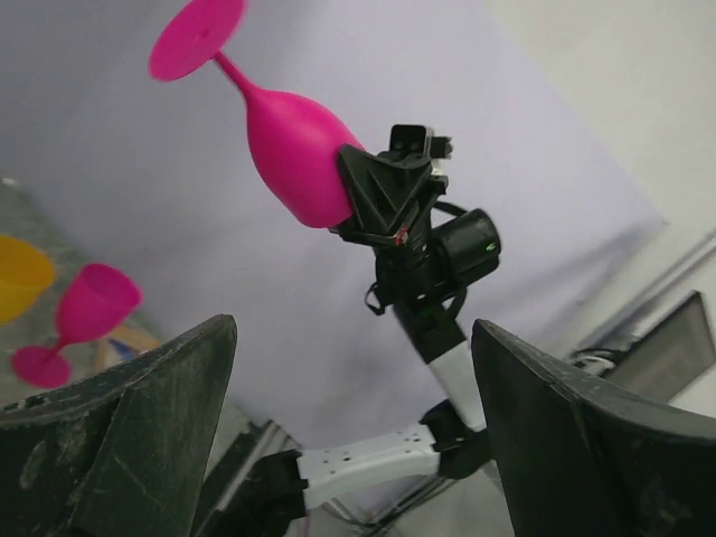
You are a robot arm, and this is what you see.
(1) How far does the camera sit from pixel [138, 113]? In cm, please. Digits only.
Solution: 84.7
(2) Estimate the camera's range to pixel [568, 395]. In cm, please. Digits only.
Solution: 8.8
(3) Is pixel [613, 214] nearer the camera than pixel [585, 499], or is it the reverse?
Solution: pixel [585, 499]
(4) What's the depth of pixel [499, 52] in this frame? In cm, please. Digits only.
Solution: 79.1
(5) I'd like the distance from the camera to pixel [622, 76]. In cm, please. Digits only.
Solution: 80.7
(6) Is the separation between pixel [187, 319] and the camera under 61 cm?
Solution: Nope
